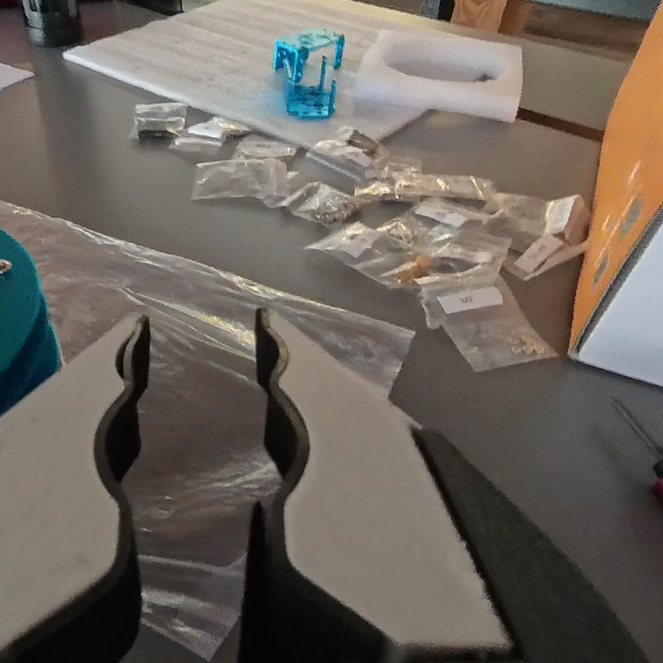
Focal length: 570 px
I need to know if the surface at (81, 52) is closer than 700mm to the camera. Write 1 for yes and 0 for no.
1
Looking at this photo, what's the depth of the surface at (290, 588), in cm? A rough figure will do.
The surface at (290, 588) sits about 7cm away.
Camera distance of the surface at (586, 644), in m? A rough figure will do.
Roughly 0.07m from the viewpoint.
